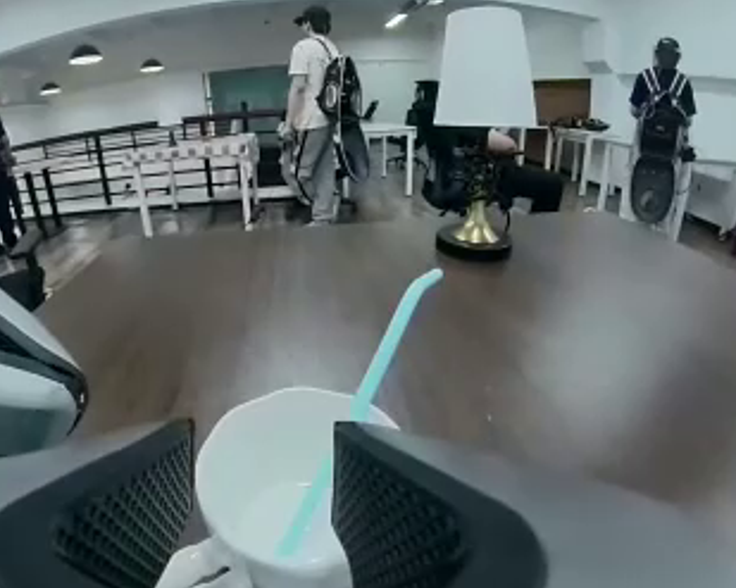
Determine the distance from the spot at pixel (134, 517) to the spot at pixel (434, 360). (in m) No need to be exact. 0.32
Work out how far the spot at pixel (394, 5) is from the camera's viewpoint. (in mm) 4148
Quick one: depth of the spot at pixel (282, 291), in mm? 473
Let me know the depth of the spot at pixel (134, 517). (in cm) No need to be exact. 6
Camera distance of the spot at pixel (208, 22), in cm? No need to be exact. 321
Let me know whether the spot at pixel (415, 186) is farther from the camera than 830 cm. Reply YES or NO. NO
